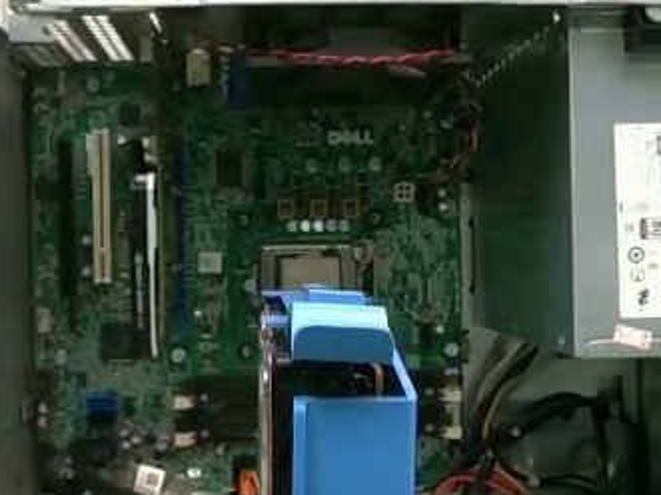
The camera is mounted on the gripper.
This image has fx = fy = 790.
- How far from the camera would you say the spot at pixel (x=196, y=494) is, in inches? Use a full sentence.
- The spot at pixel (x=196, y=494) is at a depth of 17.0 in.
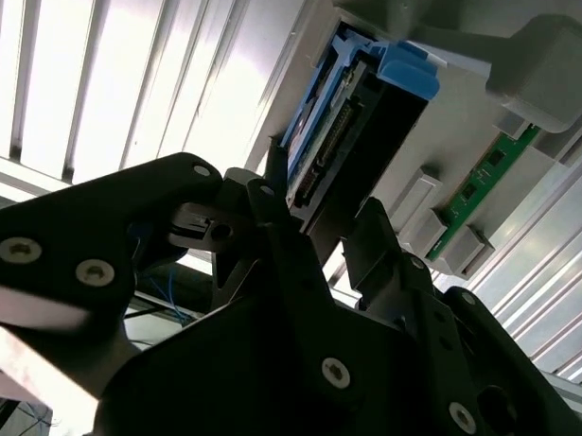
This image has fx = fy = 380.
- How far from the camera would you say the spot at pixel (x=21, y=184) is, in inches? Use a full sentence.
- The spot at pixel (x=21, y=184) is at a depth of 11.8 in.
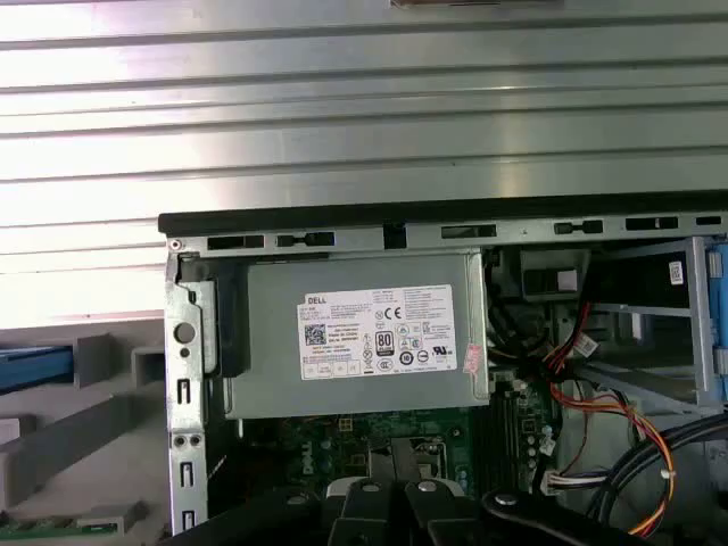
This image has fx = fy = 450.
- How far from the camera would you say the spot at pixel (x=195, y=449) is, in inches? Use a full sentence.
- The spot at pixel (x=195, y=449) is at a depth of 8.0 in.
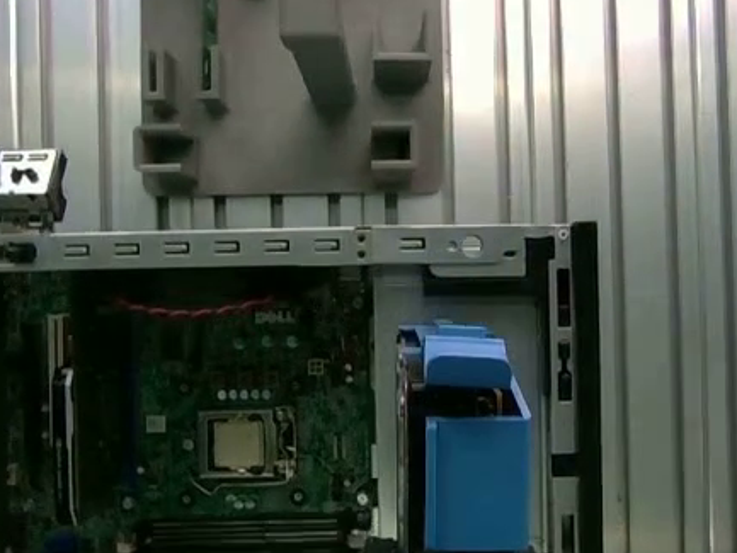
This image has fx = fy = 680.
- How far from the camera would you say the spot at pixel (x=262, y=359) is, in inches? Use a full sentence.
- The spot at pixel (x=262, y=359) is at a depth of 17.8 in.
